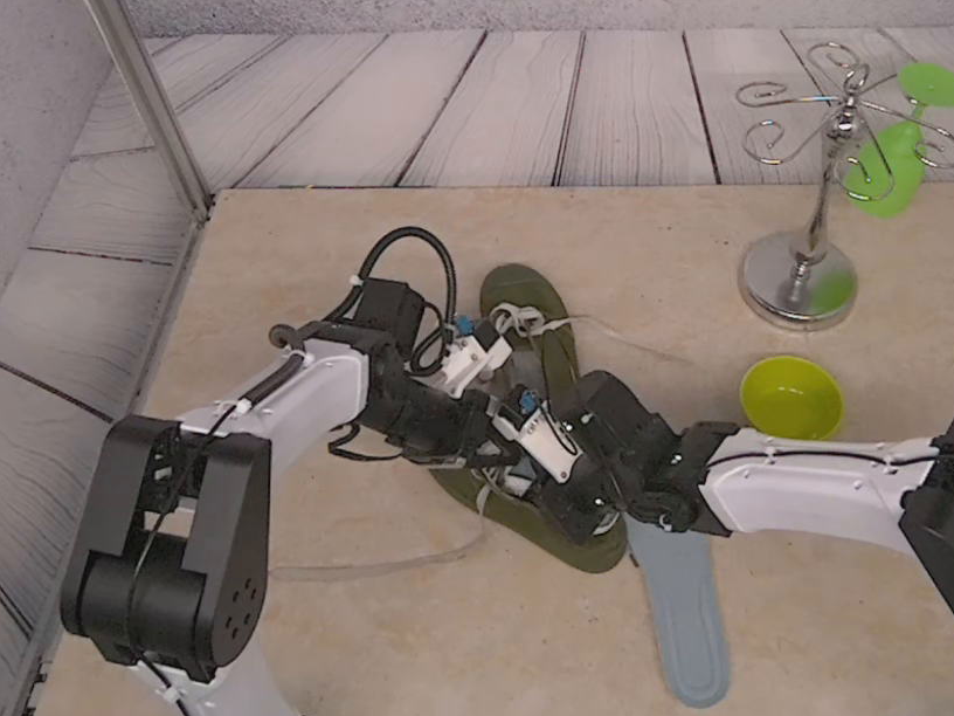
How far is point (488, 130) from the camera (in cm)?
118.6
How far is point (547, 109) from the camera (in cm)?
116.4
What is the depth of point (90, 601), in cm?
48.0
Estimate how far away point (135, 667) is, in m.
0.514
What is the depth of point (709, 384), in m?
1.048
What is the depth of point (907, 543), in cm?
49.8
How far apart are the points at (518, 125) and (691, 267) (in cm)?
29.8
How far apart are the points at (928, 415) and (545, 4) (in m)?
0.653
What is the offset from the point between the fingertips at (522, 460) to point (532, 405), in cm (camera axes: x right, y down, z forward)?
1.4, -6.8, -8.2
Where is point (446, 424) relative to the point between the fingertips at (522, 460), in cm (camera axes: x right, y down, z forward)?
-6.6, -5.0, -7.3
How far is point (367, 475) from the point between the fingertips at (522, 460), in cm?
19.7
